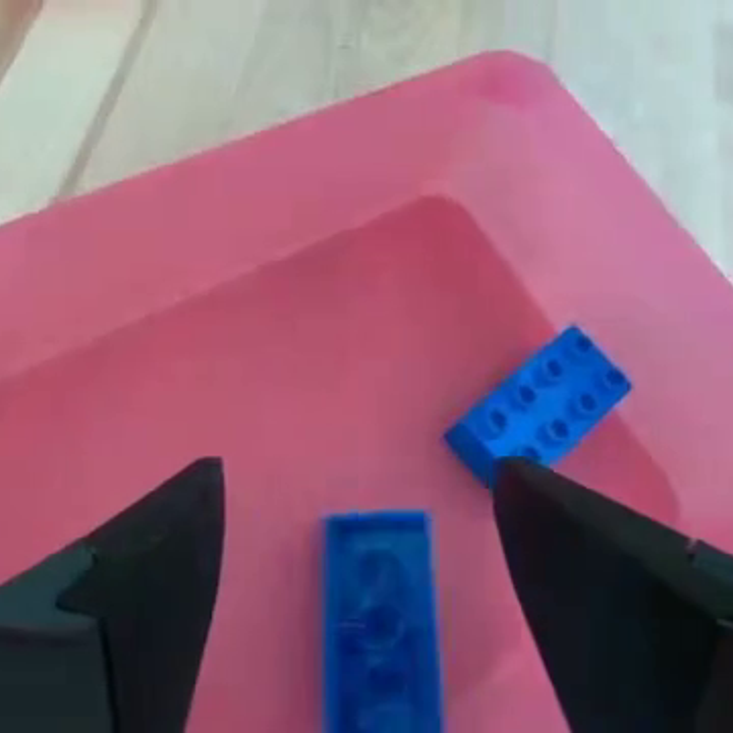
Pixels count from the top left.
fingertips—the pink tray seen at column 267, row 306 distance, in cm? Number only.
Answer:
14.9
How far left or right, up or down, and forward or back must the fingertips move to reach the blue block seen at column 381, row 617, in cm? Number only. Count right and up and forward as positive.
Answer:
[1.4, -8.0, 6.0]
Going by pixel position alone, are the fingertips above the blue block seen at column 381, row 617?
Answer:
yes
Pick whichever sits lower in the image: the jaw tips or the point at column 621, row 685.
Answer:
the point at column 621, row 685
